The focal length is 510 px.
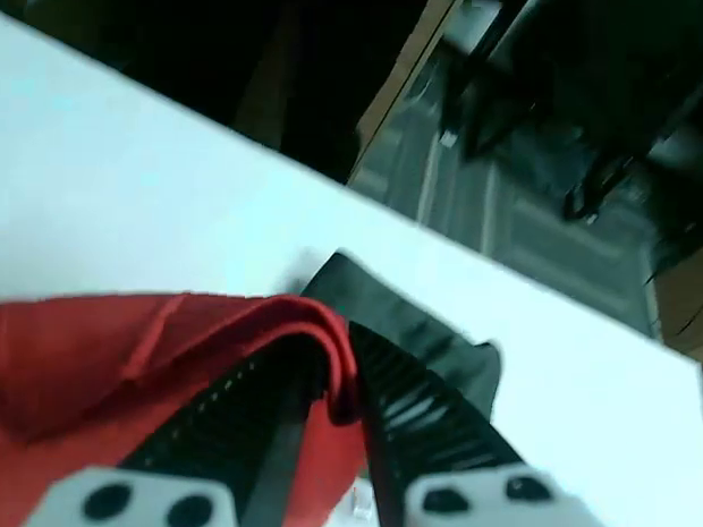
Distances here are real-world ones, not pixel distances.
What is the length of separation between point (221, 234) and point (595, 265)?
5.814 ft

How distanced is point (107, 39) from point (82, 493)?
154.8 centimetres

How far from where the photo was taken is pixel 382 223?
1.645 feet

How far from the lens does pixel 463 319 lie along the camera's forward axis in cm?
47.9

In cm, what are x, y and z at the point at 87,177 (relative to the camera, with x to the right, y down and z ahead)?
(-21.1, -6.9, 41.2)

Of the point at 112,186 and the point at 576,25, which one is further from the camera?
the point at 576,25

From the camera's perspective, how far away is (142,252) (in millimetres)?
396

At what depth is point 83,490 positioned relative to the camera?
0.249 feet

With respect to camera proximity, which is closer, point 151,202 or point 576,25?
point 151,202

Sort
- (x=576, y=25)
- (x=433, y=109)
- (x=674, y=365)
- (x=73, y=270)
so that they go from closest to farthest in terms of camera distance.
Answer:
(x=73, y=270) < (x=674, y=365) < (x=576, y=25) < (x=433, y=109)

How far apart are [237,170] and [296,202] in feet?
0.199

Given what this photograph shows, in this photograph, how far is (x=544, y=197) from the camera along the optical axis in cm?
199.4

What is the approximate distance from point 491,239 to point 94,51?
1310 mm

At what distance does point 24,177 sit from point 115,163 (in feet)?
0.217

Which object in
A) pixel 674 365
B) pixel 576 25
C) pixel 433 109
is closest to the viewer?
pixel 674 365

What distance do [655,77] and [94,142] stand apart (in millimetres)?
1674

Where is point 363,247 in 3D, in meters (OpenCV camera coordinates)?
(0.011, -0.015, 0.478)

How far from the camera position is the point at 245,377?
0.113 meters

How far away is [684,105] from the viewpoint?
5.169ft

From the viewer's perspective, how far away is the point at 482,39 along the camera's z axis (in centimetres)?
200.9

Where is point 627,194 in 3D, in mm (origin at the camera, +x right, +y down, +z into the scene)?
(1174, -295, 2205)

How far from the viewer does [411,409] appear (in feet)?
0.328

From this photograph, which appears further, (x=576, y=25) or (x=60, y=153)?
(x=576, y=25)
